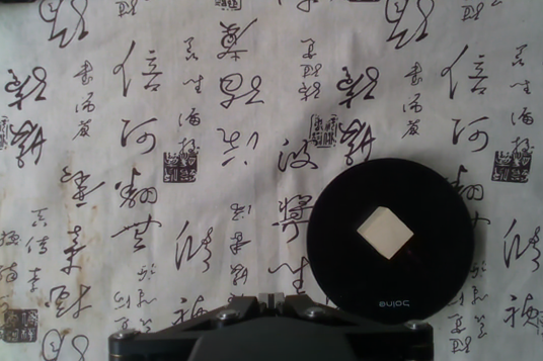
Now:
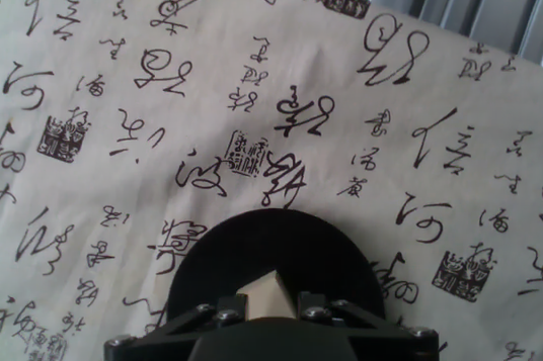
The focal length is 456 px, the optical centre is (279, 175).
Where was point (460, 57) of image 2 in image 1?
[459, 6]
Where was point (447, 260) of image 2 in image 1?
[498, 157]
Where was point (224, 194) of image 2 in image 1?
[316, 167]
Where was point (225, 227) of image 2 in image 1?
[329, 190]
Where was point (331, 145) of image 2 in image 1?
[384, 102]
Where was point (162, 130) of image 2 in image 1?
[256, 134]
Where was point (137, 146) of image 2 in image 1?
[240, 152]
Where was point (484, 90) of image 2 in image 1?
[484, 25]
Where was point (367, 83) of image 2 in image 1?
[396, 47]
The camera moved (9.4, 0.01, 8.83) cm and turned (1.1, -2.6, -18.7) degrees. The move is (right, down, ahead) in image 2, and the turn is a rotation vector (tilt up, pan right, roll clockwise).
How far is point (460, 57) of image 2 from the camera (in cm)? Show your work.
In image 1: (459, 6)
Lens distortion: small
With the camera's turn undone = (459, 6) rotated by (-1.1, 2.6, 18.7) degrees = (526, 83)
Shift in x = 526 − 460 = 66 px
Pixels from centre = 526 − 279 = 247 px
Depth = (focal length × move right − pixels from centre × move ahead) / shift = (456 × 9.4 − 247 × 8.83) / 66 = (4286.4 − 2181.01) / 66 = 2105.39 / 66 = 31.9 cm
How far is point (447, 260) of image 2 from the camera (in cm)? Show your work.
In image 1: (498, 157)
Lens distortion: small
With the camera's turn undone = (498, 157) rotated by (-1.1, 2.6, 18.7) degrees = (517, 242)
Shift in x = 517 − 447 = 70 px
Pixels from centre = 517 − 279 = 238 px
Depth = (focal length × move right − pixels from centre × move ahead) / shift = (456 × 9.4 − 238 × 8.83) / 70 = (4286.4 − 2101.54) / 70 = 2184.86 / 70 = 31.2 cm
